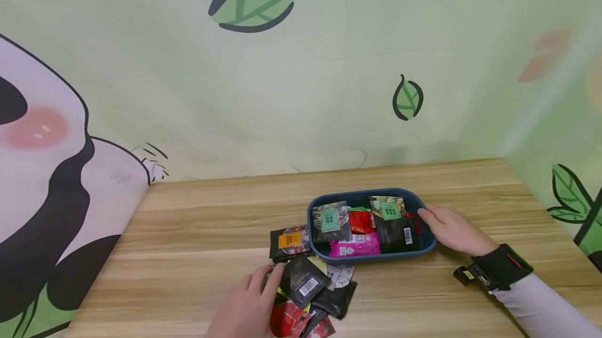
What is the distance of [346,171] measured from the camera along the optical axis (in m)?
0.688

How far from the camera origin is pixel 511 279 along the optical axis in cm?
36.9

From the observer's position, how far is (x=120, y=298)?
49.7 centimetres

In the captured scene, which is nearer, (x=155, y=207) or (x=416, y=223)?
(x=416, y=223)

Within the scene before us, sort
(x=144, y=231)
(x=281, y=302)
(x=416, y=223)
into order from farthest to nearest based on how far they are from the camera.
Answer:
(x=144, y=231) > (x=416, y=223) > (x=281, y=302)

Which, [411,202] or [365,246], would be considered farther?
[411,202]

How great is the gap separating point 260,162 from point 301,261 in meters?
0.309

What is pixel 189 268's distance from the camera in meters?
0.521

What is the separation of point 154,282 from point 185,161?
1.069 feet

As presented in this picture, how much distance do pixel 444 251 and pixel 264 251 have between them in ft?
1.227

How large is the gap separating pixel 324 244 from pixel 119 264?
465 mm

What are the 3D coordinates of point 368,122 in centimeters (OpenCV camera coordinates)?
(14.4, -11.8, 55.5)

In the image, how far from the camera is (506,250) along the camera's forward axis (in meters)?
0.380

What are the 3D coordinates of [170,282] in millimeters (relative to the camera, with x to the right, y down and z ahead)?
(-277, 261, 502)

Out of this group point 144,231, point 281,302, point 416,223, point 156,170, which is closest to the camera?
point 281,302

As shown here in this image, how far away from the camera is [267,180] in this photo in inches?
27.35

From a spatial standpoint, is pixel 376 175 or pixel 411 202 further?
pixel 376 175

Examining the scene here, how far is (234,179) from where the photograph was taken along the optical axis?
718mm

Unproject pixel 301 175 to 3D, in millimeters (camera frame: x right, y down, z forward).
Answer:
(-11, 20, 690)

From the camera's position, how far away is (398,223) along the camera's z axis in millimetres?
497

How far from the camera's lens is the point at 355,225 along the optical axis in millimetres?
494

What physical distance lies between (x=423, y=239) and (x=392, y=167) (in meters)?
0.240

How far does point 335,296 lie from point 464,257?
0.879 feet
